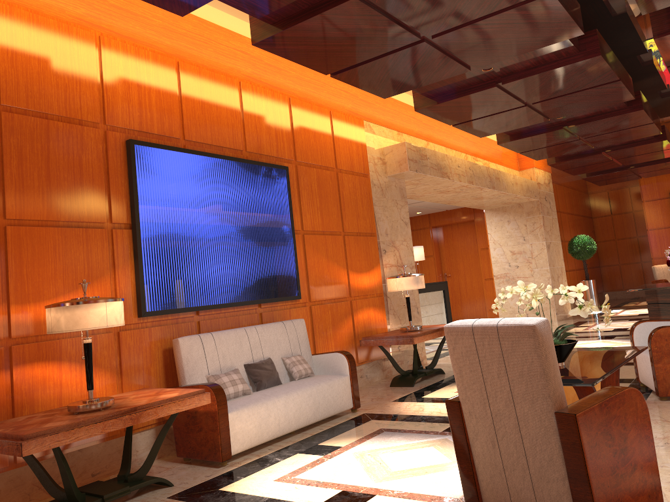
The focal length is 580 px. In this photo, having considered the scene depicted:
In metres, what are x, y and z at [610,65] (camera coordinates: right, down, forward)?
(3.01, -1.78, 6.35)

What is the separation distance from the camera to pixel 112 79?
15.6 ft

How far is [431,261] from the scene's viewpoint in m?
16.1

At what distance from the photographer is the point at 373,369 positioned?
7292 millimetres

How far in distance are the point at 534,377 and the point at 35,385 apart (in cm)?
323

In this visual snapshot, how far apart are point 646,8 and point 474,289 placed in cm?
1138

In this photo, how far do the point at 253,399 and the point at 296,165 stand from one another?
2.89 metres

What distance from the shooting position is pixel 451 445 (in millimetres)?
4118

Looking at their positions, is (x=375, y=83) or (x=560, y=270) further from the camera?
(x=560, y=270)

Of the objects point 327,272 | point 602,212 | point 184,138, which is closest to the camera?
point 184,138

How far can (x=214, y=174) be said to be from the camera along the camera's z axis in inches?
215

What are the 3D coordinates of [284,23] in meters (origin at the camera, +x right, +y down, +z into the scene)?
(-0.41, -1.64, 4.64)

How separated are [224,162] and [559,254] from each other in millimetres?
10472

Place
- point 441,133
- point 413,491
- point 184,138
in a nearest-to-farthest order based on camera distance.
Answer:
1. point 413,491
2. point 184,138
3. point 441,133

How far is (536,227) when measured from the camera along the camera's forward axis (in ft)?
43.1

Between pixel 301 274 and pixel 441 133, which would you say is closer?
pixel 301 274

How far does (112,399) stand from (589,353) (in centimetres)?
343

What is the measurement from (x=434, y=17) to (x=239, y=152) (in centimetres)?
233

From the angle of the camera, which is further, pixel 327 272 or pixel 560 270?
pixel 560 270

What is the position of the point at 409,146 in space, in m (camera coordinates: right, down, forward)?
(1.07, -1.16, 8.26)

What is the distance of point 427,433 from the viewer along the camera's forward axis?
14.8ft

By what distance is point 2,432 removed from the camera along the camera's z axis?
3.14m

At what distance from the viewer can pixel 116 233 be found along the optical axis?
4.57 meters
